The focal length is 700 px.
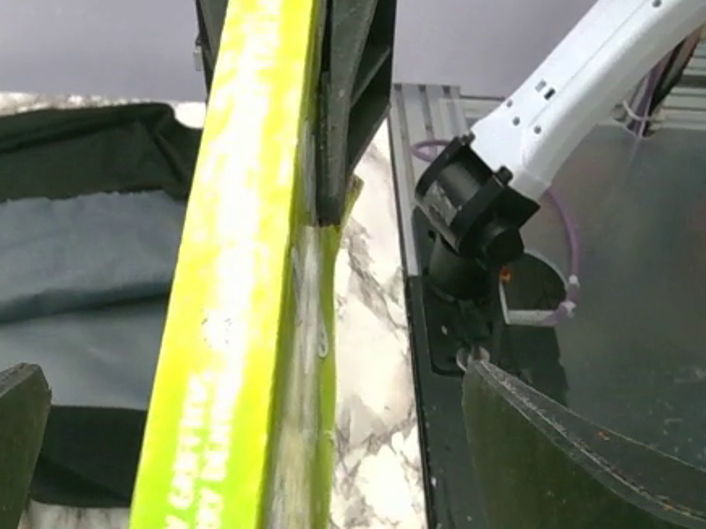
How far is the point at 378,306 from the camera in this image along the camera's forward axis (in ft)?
2.114

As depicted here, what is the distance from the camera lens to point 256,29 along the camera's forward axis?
0.599ft

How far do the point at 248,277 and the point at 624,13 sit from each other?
0.450m

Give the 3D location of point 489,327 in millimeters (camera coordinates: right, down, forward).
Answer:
(119, 56, 634)

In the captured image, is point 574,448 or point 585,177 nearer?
point 574,448

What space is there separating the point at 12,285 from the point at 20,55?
406mm

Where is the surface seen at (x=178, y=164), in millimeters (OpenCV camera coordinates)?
(-170, -97, 671)

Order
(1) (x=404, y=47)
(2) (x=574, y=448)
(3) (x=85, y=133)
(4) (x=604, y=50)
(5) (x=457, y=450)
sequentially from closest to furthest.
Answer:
(2) (x=574, y=448), (4) (x=604, y=50), (5) (x=457, y=450), (3) (x=85, y=133), (1) (x=404, y=47)

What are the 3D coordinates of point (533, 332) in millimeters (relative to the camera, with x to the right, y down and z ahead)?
(159, 61, 643)

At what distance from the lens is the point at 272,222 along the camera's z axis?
5.93 inches

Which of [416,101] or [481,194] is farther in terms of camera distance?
[416,101]

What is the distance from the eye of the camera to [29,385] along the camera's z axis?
13.1 centimetres

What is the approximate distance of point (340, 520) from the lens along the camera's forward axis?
50.7cm

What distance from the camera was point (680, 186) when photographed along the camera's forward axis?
806 mm

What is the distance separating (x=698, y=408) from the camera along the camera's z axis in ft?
2.000

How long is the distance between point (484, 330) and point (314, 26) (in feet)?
1.534

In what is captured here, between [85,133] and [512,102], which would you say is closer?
[512,102]

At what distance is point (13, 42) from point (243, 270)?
31.27 inches

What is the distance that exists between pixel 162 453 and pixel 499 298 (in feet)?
1.845

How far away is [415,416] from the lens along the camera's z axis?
57.2 cm

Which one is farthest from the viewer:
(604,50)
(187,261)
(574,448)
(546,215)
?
(546,215)

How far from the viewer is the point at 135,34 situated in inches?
31.41

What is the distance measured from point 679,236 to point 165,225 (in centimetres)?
51.8
